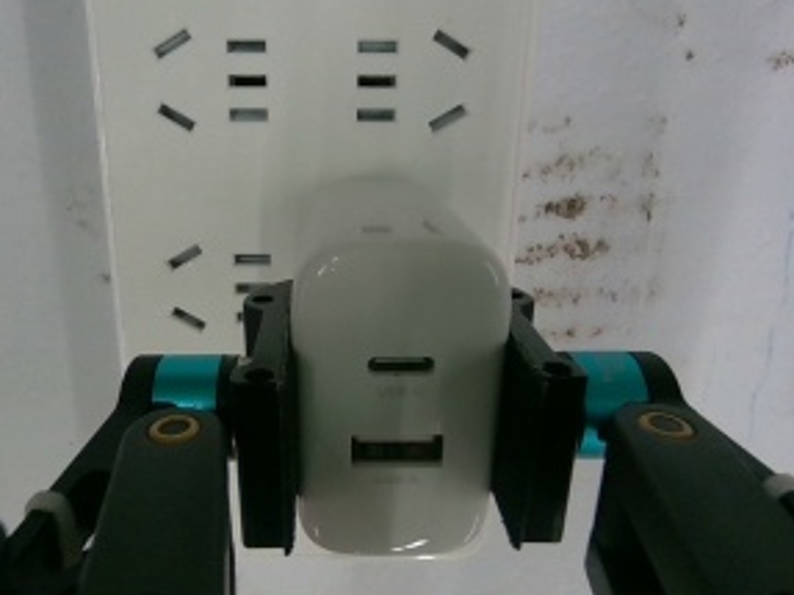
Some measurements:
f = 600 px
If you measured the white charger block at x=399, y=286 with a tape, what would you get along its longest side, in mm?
About 69 mm
